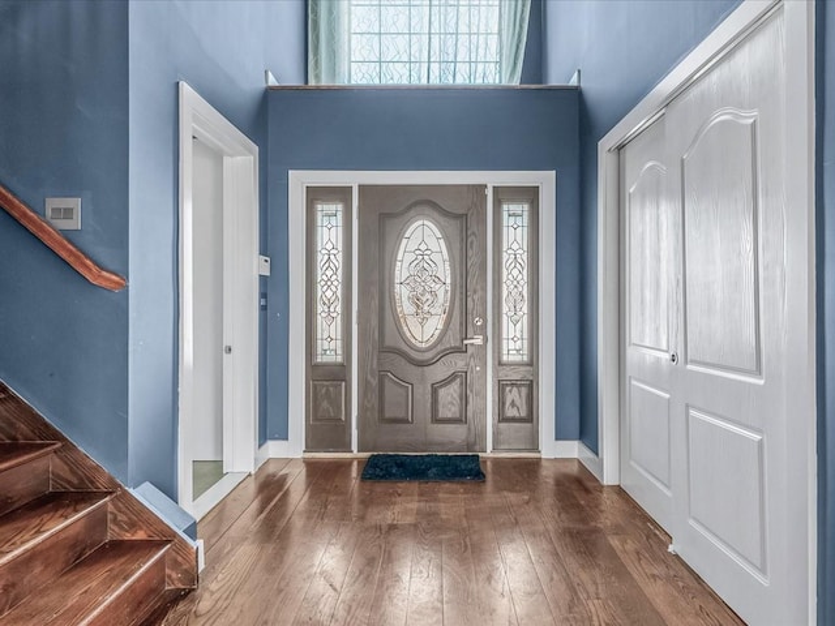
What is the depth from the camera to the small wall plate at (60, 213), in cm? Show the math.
Edges: (45, 213), (81, 213)
Actual size across the line of sight ≈ 13.9 cm
Size in pixels = 81 - 45 = 36 px
Focal length ≈ 610 px
Depth = focal length × actual size / size in pixels = 610 × 13.9 / 36 = 235.5 cm
